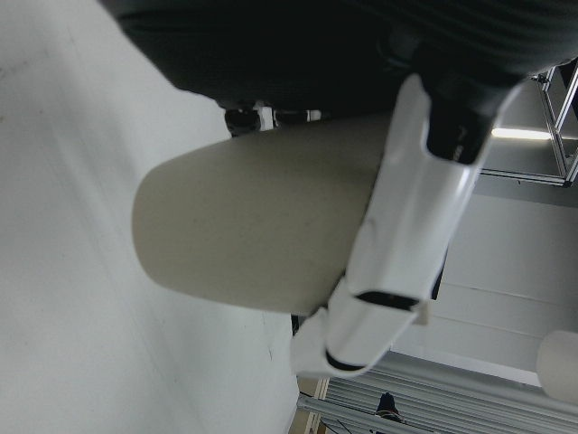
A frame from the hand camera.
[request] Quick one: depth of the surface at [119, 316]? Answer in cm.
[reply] 38.0 cm.
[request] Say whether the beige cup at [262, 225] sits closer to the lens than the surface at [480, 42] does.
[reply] Nope.
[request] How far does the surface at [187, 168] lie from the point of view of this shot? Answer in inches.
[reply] 5.5 in.
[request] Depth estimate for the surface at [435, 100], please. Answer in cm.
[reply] 7.3 cm.
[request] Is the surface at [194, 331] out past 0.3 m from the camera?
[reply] Yep.
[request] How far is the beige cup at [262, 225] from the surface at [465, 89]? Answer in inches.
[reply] 2.5 in.
